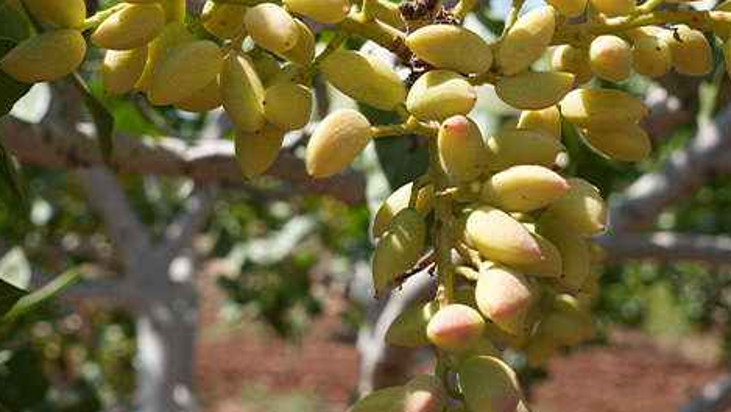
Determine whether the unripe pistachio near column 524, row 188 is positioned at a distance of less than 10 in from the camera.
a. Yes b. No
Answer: b.
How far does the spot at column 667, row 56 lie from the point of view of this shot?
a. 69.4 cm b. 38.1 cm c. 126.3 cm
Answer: b.
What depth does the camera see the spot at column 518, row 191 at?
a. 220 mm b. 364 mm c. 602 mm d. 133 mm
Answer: b.
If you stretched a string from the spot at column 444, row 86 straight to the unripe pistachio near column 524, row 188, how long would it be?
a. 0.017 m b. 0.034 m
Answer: b.
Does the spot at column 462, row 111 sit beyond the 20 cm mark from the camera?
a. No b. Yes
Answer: b.
